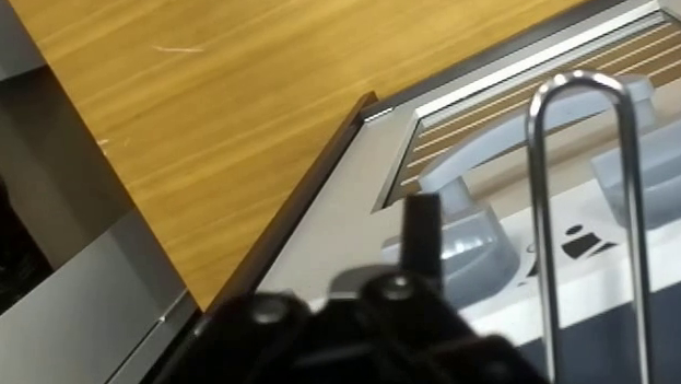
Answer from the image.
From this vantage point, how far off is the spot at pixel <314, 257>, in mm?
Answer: 367 mm
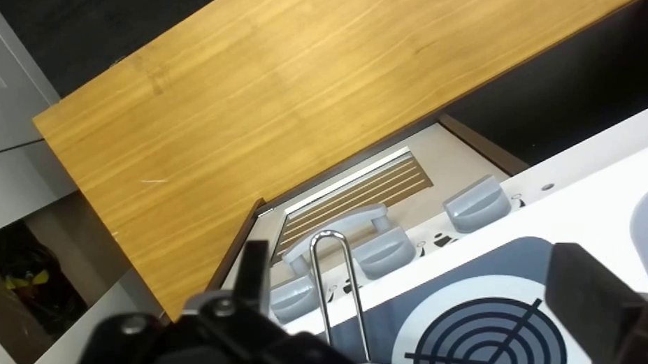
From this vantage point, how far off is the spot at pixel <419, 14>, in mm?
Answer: 727 mm
